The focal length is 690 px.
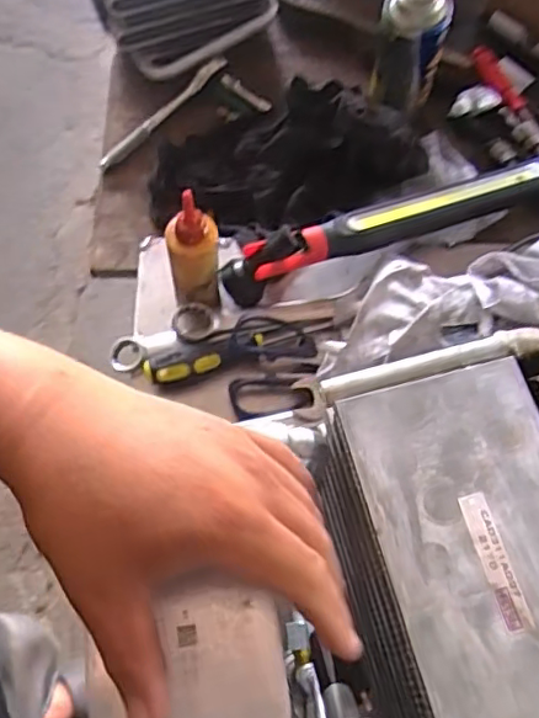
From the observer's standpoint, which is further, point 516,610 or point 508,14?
point 508,14

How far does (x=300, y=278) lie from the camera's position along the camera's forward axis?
0.686 m

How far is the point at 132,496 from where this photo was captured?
26.5cm

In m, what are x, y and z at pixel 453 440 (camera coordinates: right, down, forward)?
(0.094, 0.041, 0.351)

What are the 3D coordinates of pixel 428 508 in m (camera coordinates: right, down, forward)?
(0.078, 0.073, 0.338)

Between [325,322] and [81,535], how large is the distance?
0.410m

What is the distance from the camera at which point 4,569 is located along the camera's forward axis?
1.289 metres

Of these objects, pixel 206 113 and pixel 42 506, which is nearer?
pixel 42 506

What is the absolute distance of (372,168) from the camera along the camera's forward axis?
71.8cm

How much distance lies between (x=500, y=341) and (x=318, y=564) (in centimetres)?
17.2

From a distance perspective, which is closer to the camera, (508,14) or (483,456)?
(483,456)

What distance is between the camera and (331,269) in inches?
26.84

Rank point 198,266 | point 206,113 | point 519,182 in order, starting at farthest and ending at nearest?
point 206,113 > point 519,182 > point 198,266

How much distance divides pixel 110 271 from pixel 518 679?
22.44 inches

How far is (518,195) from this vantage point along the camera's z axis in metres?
0.697

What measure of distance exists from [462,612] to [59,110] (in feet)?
5.471

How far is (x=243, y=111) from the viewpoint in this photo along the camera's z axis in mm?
794

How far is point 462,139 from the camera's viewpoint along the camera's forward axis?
2.620 ft

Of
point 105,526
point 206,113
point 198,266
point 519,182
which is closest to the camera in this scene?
point 105,526

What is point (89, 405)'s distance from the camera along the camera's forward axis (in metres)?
0.284

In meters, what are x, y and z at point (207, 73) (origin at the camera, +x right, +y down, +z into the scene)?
(-0.073, -0.336, 0.808)

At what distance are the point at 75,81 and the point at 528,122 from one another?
1.310 m

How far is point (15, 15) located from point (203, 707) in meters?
1.903
